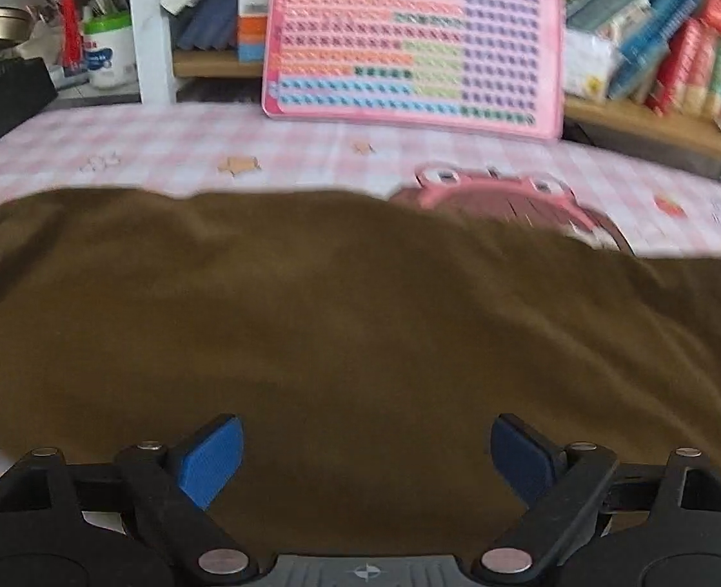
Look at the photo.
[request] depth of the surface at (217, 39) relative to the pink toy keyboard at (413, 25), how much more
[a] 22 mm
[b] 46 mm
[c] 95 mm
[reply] [c] 95 mm
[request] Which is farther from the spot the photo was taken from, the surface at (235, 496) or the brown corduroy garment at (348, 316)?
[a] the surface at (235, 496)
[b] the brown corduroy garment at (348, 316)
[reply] [b] the brown corduroy garment at (348, 316)
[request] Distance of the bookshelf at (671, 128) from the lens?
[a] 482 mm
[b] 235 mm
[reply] [a] 482 mm
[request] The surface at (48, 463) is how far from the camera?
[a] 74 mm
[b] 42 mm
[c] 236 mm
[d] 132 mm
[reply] [a] 74 mm
